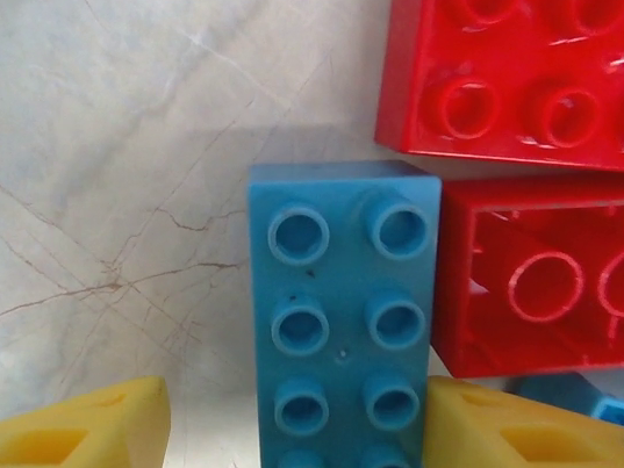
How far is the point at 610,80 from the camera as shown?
74mm

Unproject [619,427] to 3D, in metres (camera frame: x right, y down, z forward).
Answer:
(0.046, 0.029, 0.070)

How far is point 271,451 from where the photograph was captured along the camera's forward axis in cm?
8.8

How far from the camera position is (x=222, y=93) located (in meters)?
0.08

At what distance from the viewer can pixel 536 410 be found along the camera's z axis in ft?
0.25

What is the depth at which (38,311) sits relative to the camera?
0.09 meters

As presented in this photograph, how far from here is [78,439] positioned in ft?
0.22

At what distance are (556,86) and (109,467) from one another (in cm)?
8.8

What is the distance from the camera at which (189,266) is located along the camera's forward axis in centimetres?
9.3

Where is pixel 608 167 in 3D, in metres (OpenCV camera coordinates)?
(0.049, -0.011, 0.078)

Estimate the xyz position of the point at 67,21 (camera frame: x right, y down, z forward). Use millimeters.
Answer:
(-43, -38, 78)

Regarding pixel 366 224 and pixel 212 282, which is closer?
pixel 366 224

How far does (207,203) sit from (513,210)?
56 mm

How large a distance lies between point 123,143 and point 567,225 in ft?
0.27

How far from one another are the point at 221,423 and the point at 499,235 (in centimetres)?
7.3

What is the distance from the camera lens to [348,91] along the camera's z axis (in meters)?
0.09

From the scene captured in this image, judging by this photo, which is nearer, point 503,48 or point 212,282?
point 503,48

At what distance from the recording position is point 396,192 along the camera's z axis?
0.243ft

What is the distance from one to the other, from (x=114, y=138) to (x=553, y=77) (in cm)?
7.7
